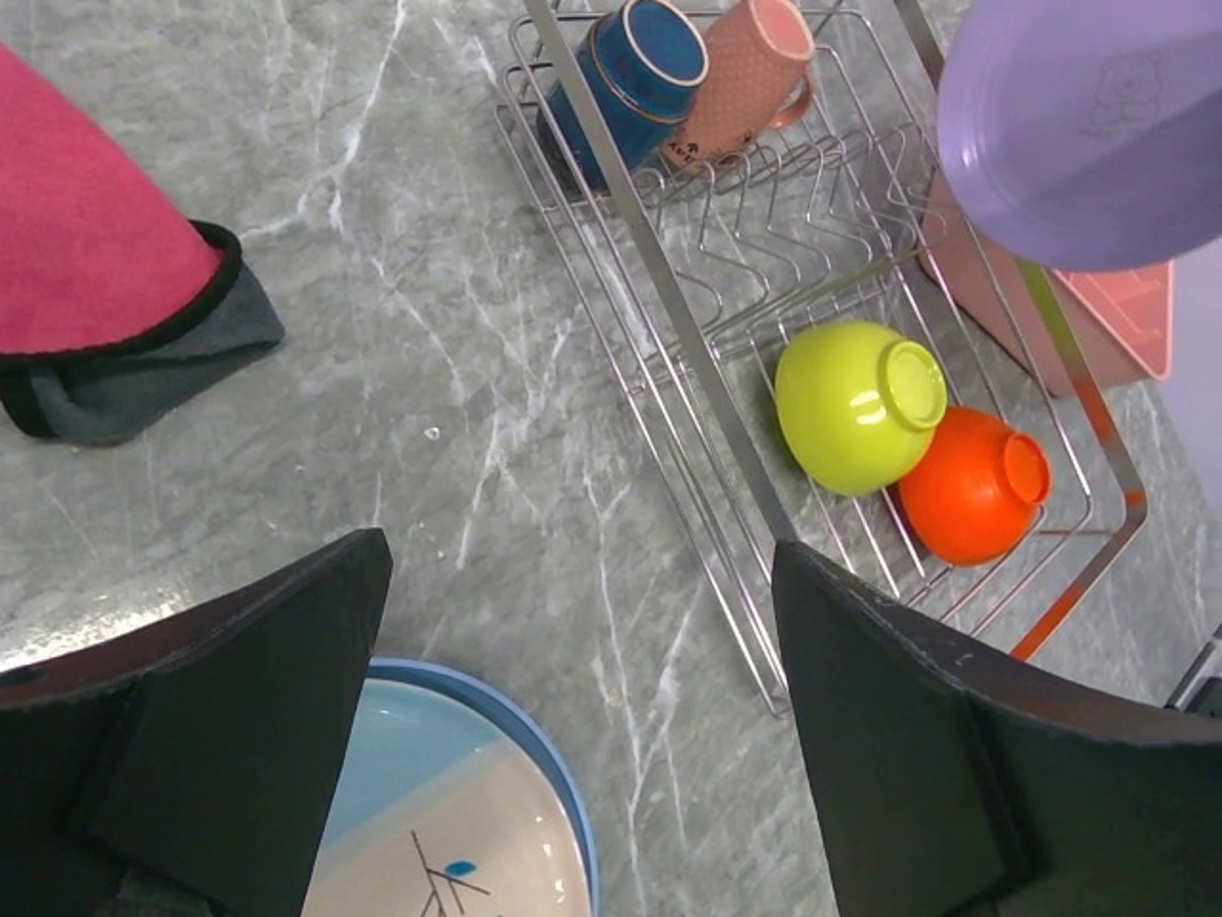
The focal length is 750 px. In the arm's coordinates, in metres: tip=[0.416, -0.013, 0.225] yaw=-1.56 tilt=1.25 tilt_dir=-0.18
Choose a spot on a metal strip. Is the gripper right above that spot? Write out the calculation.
Metal strip: pixel (558, 48)
Going straight down, the gripper lands at: (358, 634)
Gap right in the image ≈ 0.032 m
Gap up in the image ≈ 0.240 m
Image right, in the arm's axes = (cos(yaw), sin(yaw)) = (cos(-1.56), sin(-1.56)) = (0.011, -1.000)
Image up, in the arm's axes = (-sin(yaw), cos(yaw)) = (1.000, 0.011)
Move = gap right · image right + gap up · image up = 0.032 · (0.011, -1.000) + 0.240 · (1.000, 0.011) = (0.240, -0.029) m
Target = tip + move = (0.416, -0.013) + (0.240, -0.029) = (0.656, -0.042) m
Length of the move = √(0.240² + (-0.029)²) = 0.242 m
Lined up (within 0.02 m)? 0.242 ≥ 0.02, so no
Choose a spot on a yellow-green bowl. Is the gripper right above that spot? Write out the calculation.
Yellow-green bowl: pixel (860, 386)
Going straight down, the gripper lands at: (358, 634)
Gap right in the image ≈ 0.244 m
Gap up in the image ≈ 0.145 m
Image right, in the arm's axes = (cos(yaw), sin(yaw)) = (cos(-1.56), sin(-1.56)) = (0.011, -1.000)
Image up, in the arm's axes = (-sin(yaw), cos(yaw)) = (1.000, 0.011)
Move = gap right · image right + gap up · image up = 0.244 · (0.011, -1.000) + 0.145 · (1.000, 0.011) = (0.148, -0.242) m
Target = tip + move = (0.416, -0.013) + (0.148, -0.242) = (0.564, -0.255) m
Length of the move = √(0.148² + (-0.242)²) = 0.284 m
Lined up (within 0.02 m)? 0.284 ≥ 0.02, so no
